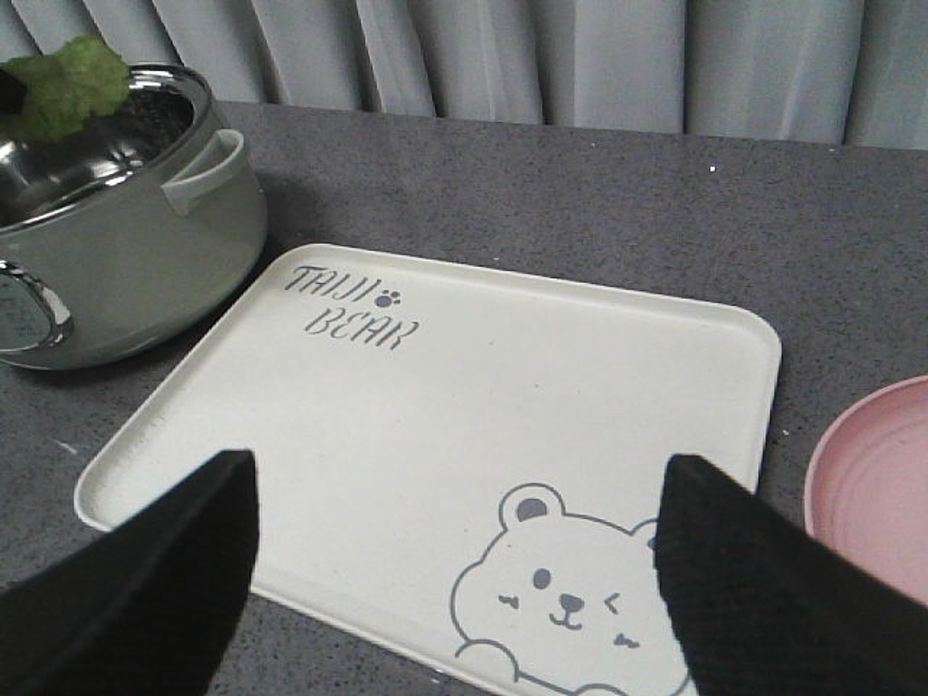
<question>The camera is staying still. Which way should the round pink plate @ 867,470 move so it's centred from side to side in the photo?</question>
<answer>Left</answer>
<question>Out of reach or not: with a 70 cm straight-line reach from the fingertips, is the tray @ 461,431 out of reach?</question>
<answer>No</answer>
